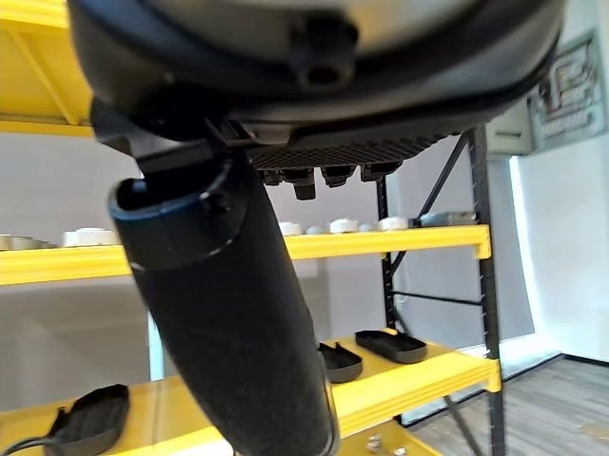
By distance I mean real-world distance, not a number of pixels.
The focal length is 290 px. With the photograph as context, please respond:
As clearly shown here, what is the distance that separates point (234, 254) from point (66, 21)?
656 mm

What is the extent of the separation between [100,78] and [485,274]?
987 millimetres

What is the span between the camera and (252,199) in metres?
0.062

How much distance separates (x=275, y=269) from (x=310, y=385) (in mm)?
35

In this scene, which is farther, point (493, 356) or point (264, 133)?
point (493, 356)

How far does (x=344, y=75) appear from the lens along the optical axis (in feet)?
0.166

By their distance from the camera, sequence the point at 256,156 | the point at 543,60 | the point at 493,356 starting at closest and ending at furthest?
1. the point at 543,60
2. the point at 256,156
3. the point at 493,356

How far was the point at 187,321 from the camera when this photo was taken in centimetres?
6.0

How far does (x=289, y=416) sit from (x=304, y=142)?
0.070 m

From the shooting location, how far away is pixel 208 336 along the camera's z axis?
0.062m

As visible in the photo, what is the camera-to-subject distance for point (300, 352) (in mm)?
70

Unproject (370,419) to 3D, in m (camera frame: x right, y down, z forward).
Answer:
(0.142, 0.396, 0.618)

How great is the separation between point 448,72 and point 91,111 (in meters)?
0.071

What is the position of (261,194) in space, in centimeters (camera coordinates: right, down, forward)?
(-1.0, -0.9, 6.5)

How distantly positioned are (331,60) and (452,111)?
0.089ft

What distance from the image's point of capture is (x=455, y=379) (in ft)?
2.419

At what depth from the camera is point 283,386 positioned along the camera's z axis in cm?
7.0

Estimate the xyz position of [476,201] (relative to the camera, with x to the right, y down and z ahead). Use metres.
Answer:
(0.526, -0.105, 0.884)

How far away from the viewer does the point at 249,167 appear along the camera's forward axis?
64 millimetres

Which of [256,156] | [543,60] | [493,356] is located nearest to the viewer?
[543,60]

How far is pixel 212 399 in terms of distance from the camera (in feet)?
0.230

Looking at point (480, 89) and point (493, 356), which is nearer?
point (480, 89)
